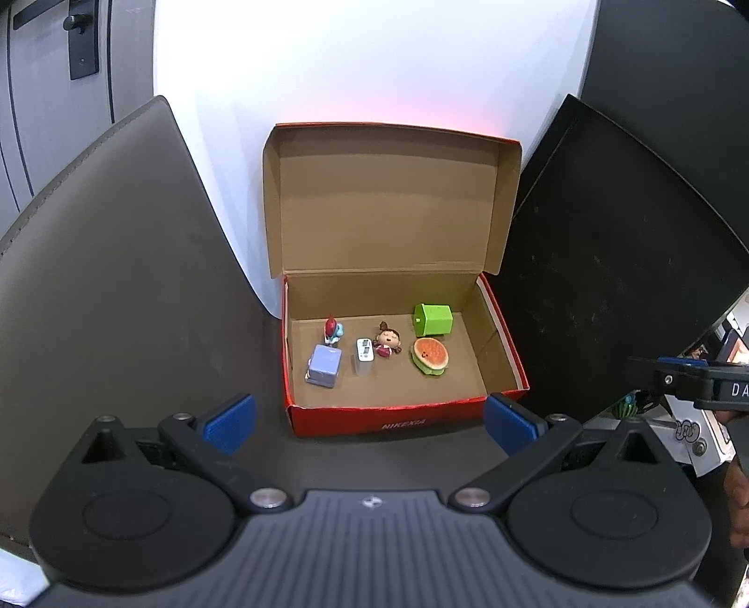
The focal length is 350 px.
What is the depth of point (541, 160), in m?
0.433
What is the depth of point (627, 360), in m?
0.328
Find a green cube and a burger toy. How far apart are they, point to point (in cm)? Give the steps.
Green cube: at (433, 319), depth ≈ 51.0 cm
Burger toy: at (427, 351), depth ≈ 50.0 cm
Gap in the image plane ≈ 4.7 cm
Depth gap = 51.0 - 50.0 = 1.0 cm
Straight-line distance = sqrt(gap in the image plane^2 + depth gap^2) = sqrt(4.7^2 + 1.0^2) = 4.8 cm
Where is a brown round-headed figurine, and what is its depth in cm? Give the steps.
Location: (388, 340)
Opposite edges: (384, 321), (389, 357)
Size in the image = sqrt((389 - 384)^2 + (357 - 321)^2) = 36 px
True size ≈ 5.2 cm
Depth = focal length * true size / size in the image = 350 * 5.2 / 36 = 50.6 cm
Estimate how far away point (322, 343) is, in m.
0.509
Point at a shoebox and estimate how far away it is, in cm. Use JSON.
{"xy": [383, 220], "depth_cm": 46.2}
